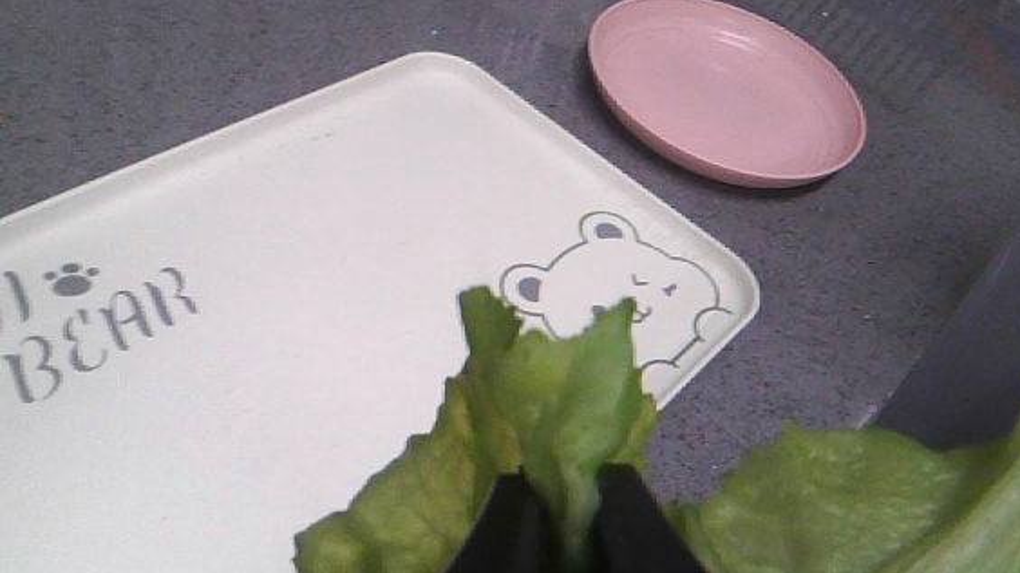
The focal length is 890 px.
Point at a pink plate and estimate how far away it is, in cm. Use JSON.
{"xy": [726, 91], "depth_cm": 63.3}
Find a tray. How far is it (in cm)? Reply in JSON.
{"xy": [230, 335], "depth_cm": 40.3}
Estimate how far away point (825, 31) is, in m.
0.742
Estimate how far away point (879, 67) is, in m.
0.724
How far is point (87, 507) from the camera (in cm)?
33.9
